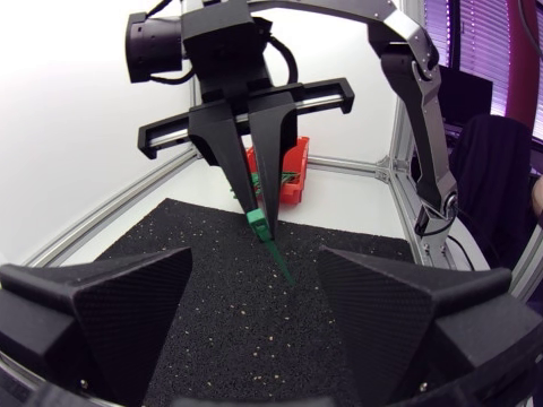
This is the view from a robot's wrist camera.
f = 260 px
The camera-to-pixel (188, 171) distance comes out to 81 cm.
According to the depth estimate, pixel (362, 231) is 55 cm from the camera.
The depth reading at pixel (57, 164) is 39 cm.
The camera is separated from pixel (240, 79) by 15 cm.
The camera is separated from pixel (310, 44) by 70 cm.
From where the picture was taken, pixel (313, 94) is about 17 cm away.
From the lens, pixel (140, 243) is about 46 cm away.
